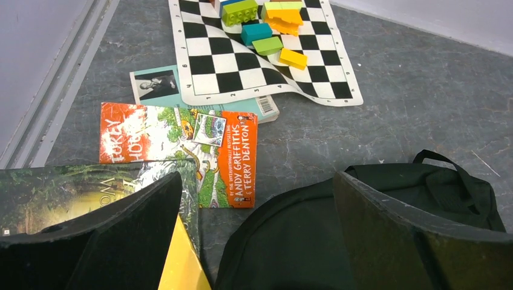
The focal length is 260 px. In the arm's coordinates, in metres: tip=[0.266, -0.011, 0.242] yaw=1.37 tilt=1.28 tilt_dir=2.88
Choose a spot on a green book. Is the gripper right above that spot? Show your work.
Green book: at (73, 193)
Spot straight below the gripper: (225, 223)
Gap right in the image ≈ -0.178 m
Gap up in the image ≈ 0.025 m
Image right, in the arm's axes = (cos(yaw), sin(yaw)) = (cos(1.37), sin(1.37)) = (0.199, 0.980)
Image up, in the arm's axes = (-sin(yaw), cos(yaw)) = (-0.980, 0.199)
Move = gap right × image right + gap up × image up = -0.178 × (0.199, 0.980) + 0.025 × (-0.980, 0.199) = (-0.060, -0.169) m
Target = tip + move = (0.266, -0.011) + (-0.060, -0.169) = (0.206, -0.180) m
Length of the move = √((-0.060)² + (-0.169)²) = 0.179 m
Lined up (within 0.02 m)? 0.179 ≥ 0.02, so no
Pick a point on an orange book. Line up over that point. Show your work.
Orange book: at (181, 154)
Spot straight below the gripper: (225, 223)
Gap right in the image ≈ -0.062 m
Gap up in the image ≈ 0.081 m
Image right, in the arm's axes = (cos(yaw), sin(yaw)) = (cos(1.37), sin(1.37)) = (0.199, 0.980)
Image up, in the arm's axes = (-sin(yaw), cos(yaw)) = (-0.980, 0.199)
Move = gap right × image right + gap up × image up = -0.062 × (0.199, 0.980) + 0.081 × (-0.980, 0.199) = (-0.092, -0.045) m
Target = tip + move = (0.266, -0.011) + (-0.092, -0.045) = (0.174, -0.056) m
Length of the move = √((-0.092)² + (-0.045)²) = 0.102 m
Already lined up (within 0.02 m)? 0.102 ≥ 0.02, so no
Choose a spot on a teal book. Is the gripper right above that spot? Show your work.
Teal book: at (158, 84)
Spot straight below the gripper: (225, 223)
Gap right in the image ≈ -0.110 m
Gap up in the image ≈ 0.193 m
Image right, in the arm's axes = (cos(yaw), sin(yaw)) = (cos(1.37), sin(1.37)) = (0.199, 0.980)
Image up, in the arm's axes = (-sin(yaw), cos(yaw)) = (-0.980, 0.199)
Move = gap right × image right + gap up × image up = -0.110 × (0.199, 0.980) + 0.193 × (-0.980, 0.199) = (-0.211, -0.069) m
Target = tip + move = (0.266, -0.011) + (-0.211, -0.069) = (0.055, -0.080) m
Length of the move = √((-0.211)² + (-0.069)²) = 0.222 m
Lined up (within 0.02 m)? 0.222 ≥ 0.02, so no
